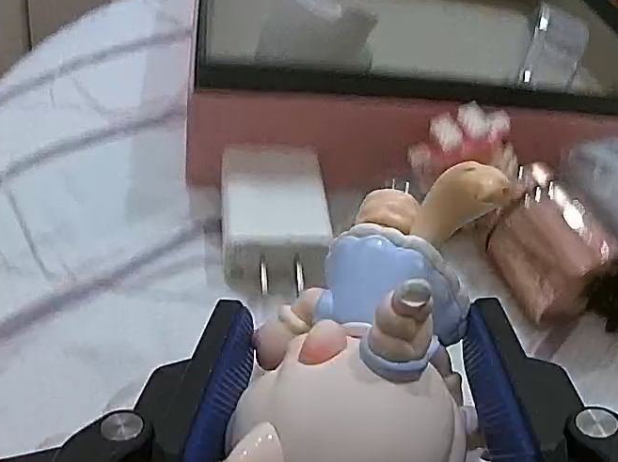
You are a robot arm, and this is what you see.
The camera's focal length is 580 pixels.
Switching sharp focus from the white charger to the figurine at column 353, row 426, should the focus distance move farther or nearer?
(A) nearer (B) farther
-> A
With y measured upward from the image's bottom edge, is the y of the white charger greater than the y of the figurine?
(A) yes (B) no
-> A
